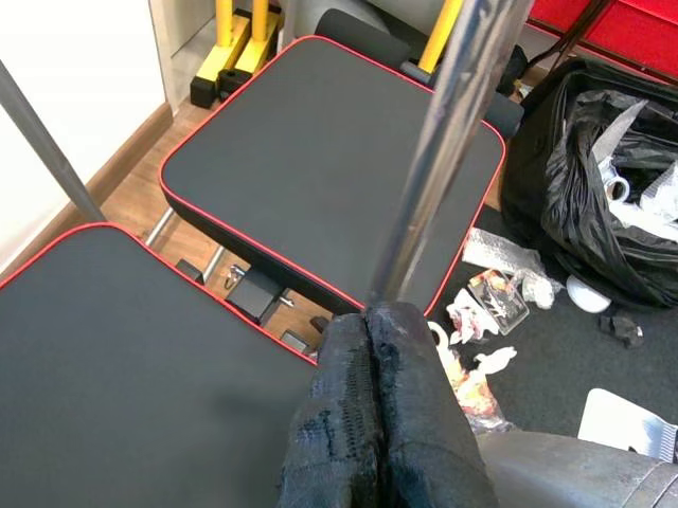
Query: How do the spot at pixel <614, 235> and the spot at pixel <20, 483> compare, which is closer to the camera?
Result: spot at pixel <20, 483>
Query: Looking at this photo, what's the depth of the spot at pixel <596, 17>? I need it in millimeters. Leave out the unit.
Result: 1055
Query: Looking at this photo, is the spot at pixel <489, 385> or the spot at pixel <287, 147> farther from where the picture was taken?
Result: spot at pixel <489, 385>
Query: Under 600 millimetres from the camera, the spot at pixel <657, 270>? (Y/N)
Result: N
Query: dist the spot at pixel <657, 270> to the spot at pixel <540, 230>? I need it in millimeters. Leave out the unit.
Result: 231
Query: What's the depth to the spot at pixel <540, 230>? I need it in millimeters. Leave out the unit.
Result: 893
